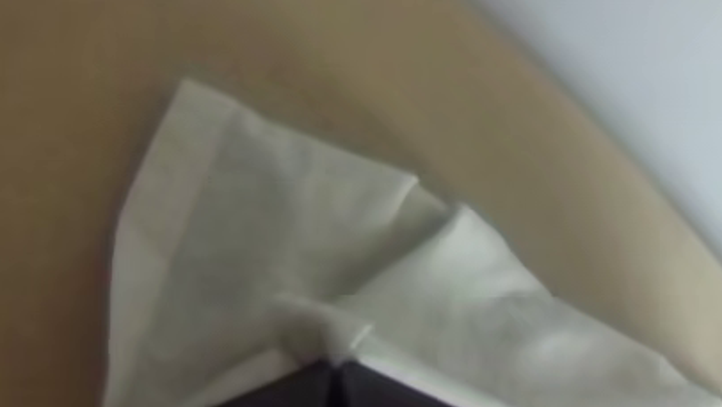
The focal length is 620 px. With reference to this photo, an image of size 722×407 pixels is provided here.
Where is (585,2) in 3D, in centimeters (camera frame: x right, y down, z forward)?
(17.4, -15.5, 43.4)

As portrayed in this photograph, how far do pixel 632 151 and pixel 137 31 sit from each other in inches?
18.43

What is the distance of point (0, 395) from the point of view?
0.505 feet

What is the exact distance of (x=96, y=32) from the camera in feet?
0.689

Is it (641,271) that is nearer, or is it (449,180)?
(449,180)

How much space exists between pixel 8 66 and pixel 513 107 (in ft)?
0.870

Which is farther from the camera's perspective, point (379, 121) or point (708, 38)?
point (708, 38)

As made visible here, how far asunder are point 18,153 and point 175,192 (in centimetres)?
5.7

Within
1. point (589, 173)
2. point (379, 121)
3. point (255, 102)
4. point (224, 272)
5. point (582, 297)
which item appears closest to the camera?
point (224, 272)

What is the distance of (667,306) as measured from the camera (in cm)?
38.7

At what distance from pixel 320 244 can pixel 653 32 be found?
1.174 ft

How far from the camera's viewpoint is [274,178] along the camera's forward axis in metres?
0.220

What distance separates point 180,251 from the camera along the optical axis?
0.201m

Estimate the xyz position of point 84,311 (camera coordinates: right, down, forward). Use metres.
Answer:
(-0.087, 0.034, 0.178)

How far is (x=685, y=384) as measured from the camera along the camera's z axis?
13.74 inches

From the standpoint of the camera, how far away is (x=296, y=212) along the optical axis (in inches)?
8.57

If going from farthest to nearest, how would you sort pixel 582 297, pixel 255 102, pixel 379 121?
1. pixel 582 297
2. pixel 379 121
3. pixel 255 102

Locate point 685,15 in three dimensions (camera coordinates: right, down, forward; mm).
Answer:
(249, -144, 407)

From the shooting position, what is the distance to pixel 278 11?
0.870ft

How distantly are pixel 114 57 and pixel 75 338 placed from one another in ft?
0.342

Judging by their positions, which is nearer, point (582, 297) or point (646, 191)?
point (582, 297)

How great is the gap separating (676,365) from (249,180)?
0.324 metres

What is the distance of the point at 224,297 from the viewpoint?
7.84 inches
